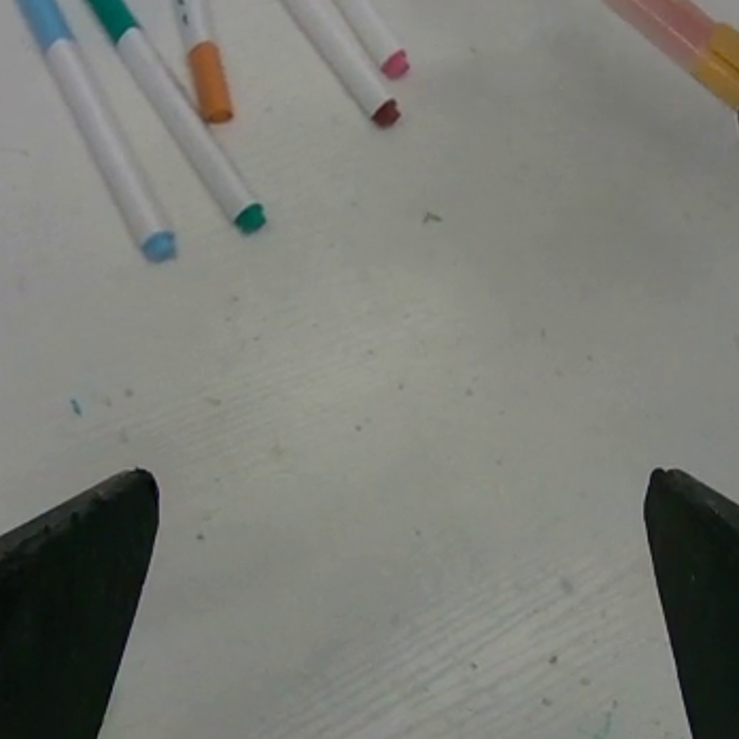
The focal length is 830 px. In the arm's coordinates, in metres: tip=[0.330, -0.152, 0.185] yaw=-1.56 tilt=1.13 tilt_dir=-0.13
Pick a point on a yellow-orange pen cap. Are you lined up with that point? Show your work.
Yellow-orange pen cap: at (204, 60)
Where the gripper would land if lowered straight down: (298, 526)
Gap right in the image: about -0.048 m
Gap up in the image: about 0.182 m
Image right, in the arm's axes = (cos(yaw), sin(yaw)) = (cos(-1.56), sin(-1.56)) = (0.011, -1.000)
Image up, in the arm's axes = (-sin(yaw), cos(yaw)) = (1.000, 0.011)
Move = gap right * image right + gap up * image up = -0.048 * (0.011, -1.000) + 0.182 * (1.000, 0.011) = (0.181, 0.050) m
New position = tip + move = (0.330, -0.152) + (0.181, 0.050) = (0.511, -0.102) m
Distance to move = sqrt(0.181^2 + 0.050^2) = 0.188 m
Lined up (within 0.02 m)? 0.188 >= 0.02, so no
